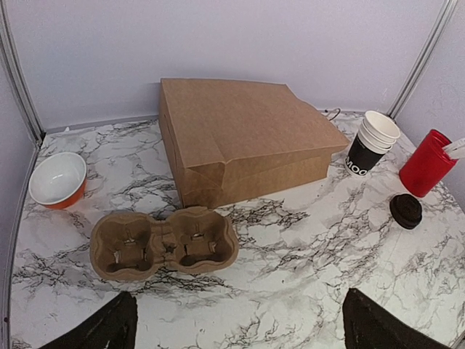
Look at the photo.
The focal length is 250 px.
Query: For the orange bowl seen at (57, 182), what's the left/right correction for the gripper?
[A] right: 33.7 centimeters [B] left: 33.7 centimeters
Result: B
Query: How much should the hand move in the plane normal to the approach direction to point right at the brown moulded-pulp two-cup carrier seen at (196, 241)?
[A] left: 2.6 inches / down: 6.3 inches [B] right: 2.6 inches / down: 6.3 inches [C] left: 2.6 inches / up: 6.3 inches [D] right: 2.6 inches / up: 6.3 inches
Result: A
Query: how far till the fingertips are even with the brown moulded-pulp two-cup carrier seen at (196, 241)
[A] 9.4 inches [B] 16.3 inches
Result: A
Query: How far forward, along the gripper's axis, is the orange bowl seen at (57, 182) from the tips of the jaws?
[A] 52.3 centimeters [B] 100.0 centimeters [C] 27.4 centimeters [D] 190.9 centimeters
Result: C
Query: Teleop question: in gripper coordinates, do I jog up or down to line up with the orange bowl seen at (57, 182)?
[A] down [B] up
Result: A
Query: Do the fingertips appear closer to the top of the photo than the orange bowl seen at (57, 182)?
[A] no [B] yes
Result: A
